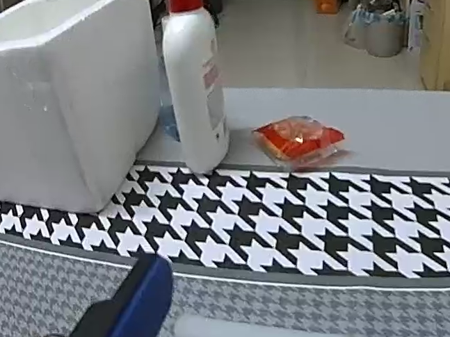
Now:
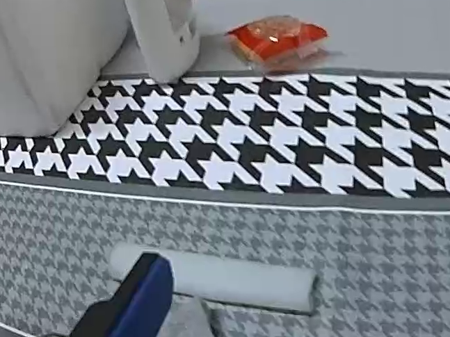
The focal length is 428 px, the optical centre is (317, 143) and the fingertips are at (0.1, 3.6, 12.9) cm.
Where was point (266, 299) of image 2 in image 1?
out of view
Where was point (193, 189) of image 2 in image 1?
[239, 270]
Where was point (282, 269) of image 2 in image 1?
[322, 335]
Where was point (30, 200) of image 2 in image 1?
[83, 272]
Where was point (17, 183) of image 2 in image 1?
[66, 254]
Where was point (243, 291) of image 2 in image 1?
out of view
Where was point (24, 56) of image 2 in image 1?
[79, 142]
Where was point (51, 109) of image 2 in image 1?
[99, 191]
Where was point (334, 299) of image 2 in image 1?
out of view
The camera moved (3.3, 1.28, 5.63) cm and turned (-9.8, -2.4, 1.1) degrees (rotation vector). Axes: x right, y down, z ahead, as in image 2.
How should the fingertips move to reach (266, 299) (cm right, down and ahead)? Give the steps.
In image 1: out of view, so can't triangulate
Depth by eye: about 18.5 cm
Right of the camera: about -2.3 cm
Down from the camera: about 7.1 cm
From the fingertips = (right, down, depth) - fingertips = (-2.3, 7.1, 18.5) - (0.1, 3.6, 12.9) = (-2.4, 3.5, 5.6) cm
Would closing now pinch that exact spot? no
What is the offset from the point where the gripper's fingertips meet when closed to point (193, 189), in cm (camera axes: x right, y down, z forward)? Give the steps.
In image 1: (239, 270)
Lens distortion: small
Without the rotation = (239, 270) rotated by (9.8, 2.4, -1.1) degrees = (261, 194)
Parallax in x = 261 - 193 = 68 px
Pixels from centre = 261 - 317 = -56 px
Depth = (focal length * move right - pixels from centre * move ahead) / parallax = (428 * 3.3 - (-56) * 5.63) / 68 = (1412.4 - (-315.28)) / 68 = 1727.68 / 68 = 25.4 cm
Right of the camera: about -7.5 cm
Down from the camera: about 2.8 cm
From the fingertips = (right, down, depth) - fingertips = (-7.5, 2.8, 25.4) - (0.1, 3.6, 12.9) = (-7.6, -0.8, 12.5) cm
Would closing now pinch that exact spot? no
